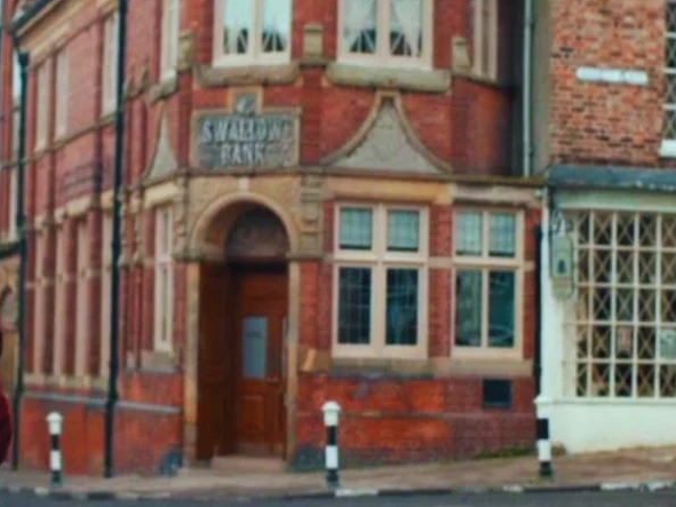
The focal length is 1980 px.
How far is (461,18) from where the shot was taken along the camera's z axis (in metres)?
25.4

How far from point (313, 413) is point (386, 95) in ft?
13.4

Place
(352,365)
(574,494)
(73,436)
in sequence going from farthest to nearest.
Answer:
1. (73,436)
2. (352,365)
3. (574,494)

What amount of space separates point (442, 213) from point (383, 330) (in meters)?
1.64

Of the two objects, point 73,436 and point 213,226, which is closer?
point 213,226

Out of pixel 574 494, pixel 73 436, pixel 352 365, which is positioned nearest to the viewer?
pixel 574 494

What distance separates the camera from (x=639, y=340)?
25.3 meters

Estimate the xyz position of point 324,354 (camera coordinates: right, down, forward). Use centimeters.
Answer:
(-17, 124, 2449)

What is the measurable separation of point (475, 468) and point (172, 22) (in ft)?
26.1

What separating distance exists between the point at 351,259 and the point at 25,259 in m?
14.3

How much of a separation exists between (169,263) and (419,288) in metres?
3.71

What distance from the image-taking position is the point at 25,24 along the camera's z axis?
38.0 metres

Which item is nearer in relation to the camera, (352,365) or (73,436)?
(352,365)

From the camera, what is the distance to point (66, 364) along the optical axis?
110ft

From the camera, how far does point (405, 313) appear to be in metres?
24.8

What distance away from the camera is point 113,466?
28.7 metres

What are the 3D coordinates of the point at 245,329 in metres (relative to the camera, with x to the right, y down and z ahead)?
(-1.20, 0.98, 25.96)

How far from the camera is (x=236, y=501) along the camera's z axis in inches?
784

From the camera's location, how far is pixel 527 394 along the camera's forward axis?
81.7 ft

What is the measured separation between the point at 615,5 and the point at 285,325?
591 centimetres

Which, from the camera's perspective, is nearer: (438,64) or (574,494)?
(574,494)

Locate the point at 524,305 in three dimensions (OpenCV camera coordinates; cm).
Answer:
(236, 65, 2509)

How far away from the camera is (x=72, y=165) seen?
110 ft
